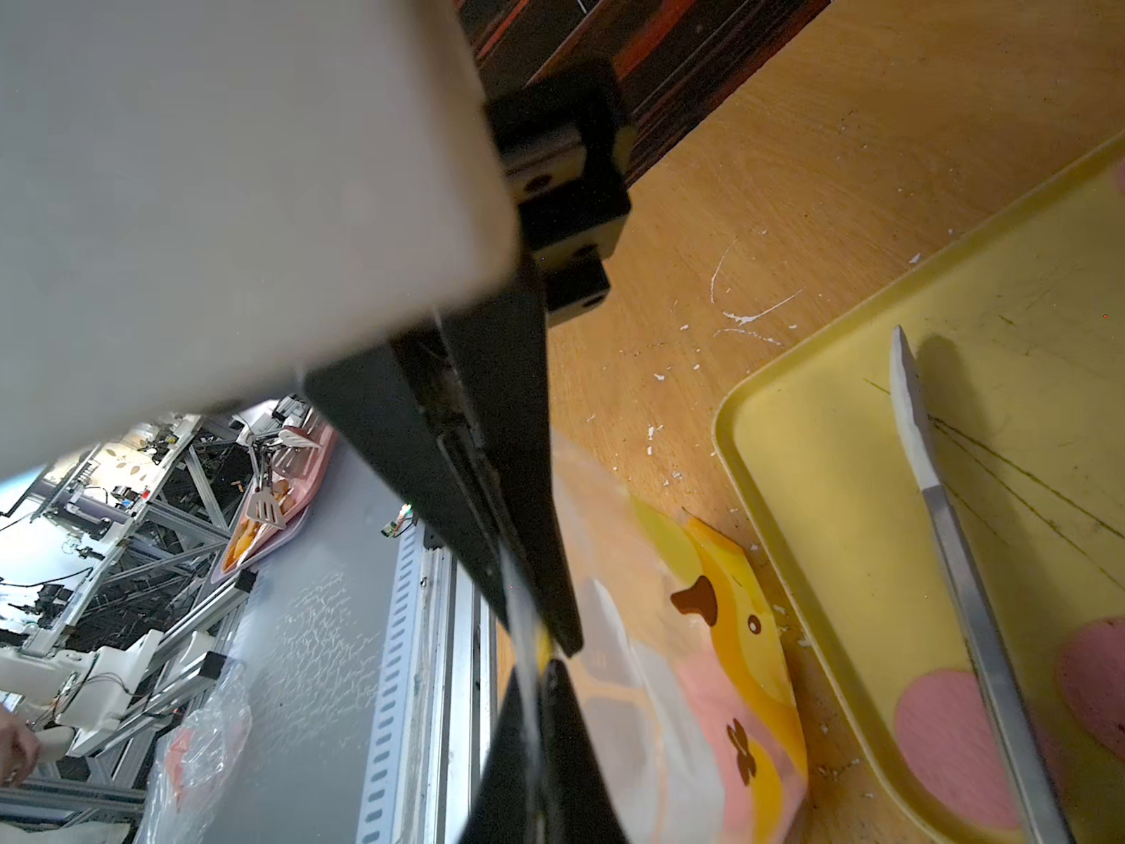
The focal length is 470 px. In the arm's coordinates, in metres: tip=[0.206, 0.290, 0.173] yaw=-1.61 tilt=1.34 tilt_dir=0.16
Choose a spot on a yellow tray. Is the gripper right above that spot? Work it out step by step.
Yellow tray: at (1052, 332)
Where the gripper would land: (803, 816)
Error right in the picture: about 0.167 m
Error up in the picture: about 0.145 m
Picture right, in the arm's axes = (cos(yaw), sin(yaw)) = (cos(-1.61), sin(-1.61)) = (-0.039, -0.999)
Picture up, in the arm's axes = (-sin(yaw), cos(yaw)) = (0.999, -0.039)
Move = error right * picture right + error up * picture up = 0.167 * (-0.039, -0.999) + 0.145 * (0.999, -0.039) = (0.138, -0.172) m
Goal = tip + move = (0.206, 0.290) + (0.138, -0.172) = (0.344, 0.118) m
Distance to move = sqrt(0.138^2 + (-0.172)^2) = 0.221 m
Lined up (within 0.02 m)? 0.221 >= 0.02, so no
